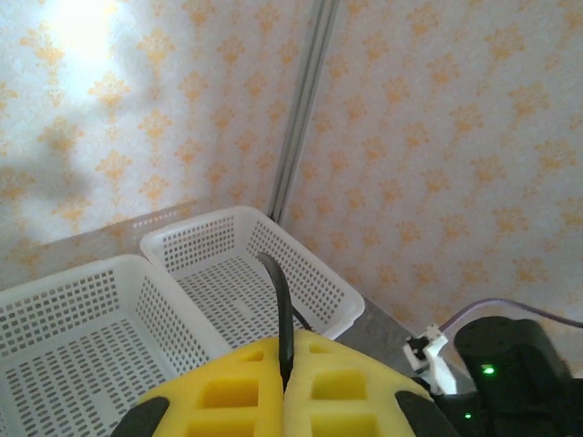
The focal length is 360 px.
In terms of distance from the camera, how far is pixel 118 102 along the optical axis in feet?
1.768

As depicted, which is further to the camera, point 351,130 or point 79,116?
point 351,130

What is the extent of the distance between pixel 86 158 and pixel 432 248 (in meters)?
0.645

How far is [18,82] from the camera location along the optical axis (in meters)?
0.438

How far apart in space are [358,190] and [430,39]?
1.061ft

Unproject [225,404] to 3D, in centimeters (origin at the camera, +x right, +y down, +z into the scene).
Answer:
(-1.2, 3.6, 6.8)

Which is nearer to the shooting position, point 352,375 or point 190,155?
point 352,375

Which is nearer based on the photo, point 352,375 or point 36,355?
point 352,375

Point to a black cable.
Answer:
[283,309]

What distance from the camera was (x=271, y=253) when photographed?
75.3 cm

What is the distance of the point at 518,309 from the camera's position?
2.102 ft

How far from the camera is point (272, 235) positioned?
29.42 inches

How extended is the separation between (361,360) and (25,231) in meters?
0.622

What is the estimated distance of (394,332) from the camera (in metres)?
0.724

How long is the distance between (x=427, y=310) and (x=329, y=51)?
0.592 m

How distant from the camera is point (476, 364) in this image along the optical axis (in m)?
0.295

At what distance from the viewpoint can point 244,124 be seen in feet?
2.456

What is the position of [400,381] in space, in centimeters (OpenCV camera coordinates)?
(2.1, 3.0, 6.6)
